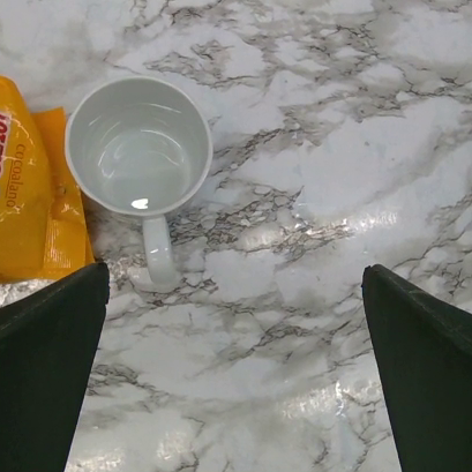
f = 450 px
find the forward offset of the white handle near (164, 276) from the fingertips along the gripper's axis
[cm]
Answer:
7.2
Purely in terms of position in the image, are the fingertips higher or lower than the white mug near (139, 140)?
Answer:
lower
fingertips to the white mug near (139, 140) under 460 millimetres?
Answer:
yes
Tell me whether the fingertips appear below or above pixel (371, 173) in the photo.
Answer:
below
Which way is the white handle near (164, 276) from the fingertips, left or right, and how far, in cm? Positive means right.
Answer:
-4.9
